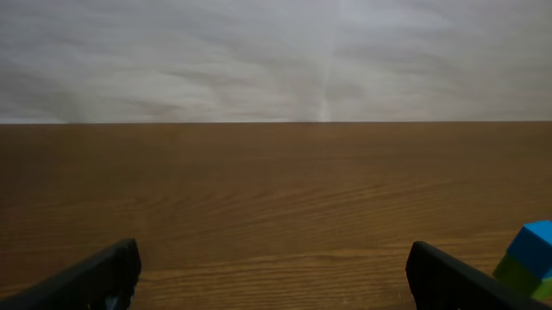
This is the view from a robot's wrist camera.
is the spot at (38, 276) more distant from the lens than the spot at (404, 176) nope
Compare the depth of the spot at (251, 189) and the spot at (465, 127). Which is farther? the spot at (465, 127)
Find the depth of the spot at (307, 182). 17.7 inches
